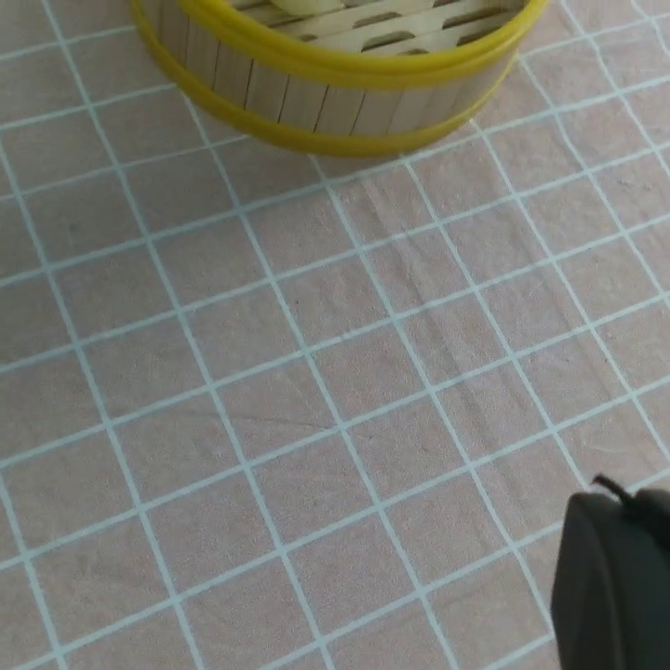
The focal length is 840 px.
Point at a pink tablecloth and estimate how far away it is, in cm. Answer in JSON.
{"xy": [289, 392], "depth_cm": 39.4}
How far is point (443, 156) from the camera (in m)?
0.471
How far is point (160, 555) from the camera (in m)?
0.354
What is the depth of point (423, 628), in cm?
36.4
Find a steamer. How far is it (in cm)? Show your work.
Position in the image: (364, 103)
Opposite edges: (169, 78), (504, 78)
Size in the image = 504 - 169 = 335 px
Real size ≈ 17.3 cm
Depth = focal length × real size / size in the image = 840 × 17.3 / 335 = 43.4 cm
